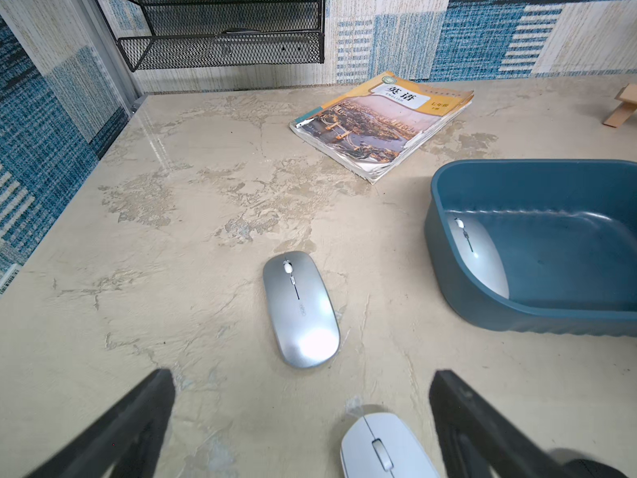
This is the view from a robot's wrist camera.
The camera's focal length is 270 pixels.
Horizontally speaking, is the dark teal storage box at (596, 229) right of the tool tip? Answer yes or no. yes
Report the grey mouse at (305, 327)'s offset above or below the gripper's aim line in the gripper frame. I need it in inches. down: 3.4
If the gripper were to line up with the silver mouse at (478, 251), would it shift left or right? right
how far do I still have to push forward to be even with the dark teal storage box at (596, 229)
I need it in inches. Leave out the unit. 7.9
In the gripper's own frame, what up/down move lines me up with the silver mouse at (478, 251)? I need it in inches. down: 1.9
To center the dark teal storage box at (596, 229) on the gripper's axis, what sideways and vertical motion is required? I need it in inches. right: 12.6; down: 1.9
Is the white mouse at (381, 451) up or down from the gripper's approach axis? down
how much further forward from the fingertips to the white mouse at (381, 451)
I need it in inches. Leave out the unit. 1.4
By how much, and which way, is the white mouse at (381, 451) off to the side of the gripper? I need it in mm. right: 50
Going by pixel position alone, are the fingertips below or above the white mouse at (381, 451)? above
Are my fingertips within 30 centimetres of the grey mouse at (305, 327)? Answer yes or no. yes
